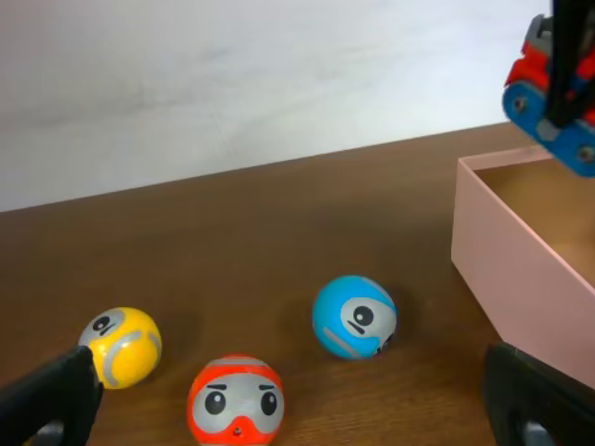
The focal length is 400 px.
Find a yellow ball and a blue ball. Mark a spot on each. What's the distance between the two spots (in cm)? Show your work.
Yellow ball: at (120, 336), depth ~ 27.6 cm
Blue ball: at (355, 314), depth ~ 26.3 cm
Difference across the image ~ 16.1 cm
Depth difference = 27.6 - 26.3 = 1.3 cm
Distance = sqrt(difference across the image**2 + depth difference**2) = sqrt(16.1**2 + 1.3**2) = 16.2 cm
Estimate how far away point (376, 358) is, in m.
0.293
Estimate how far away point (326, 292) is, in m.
0.283
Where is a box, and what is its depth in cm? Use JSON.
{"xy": [572, 242], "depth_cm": 36.1}
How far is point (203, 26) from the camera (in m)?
0.515
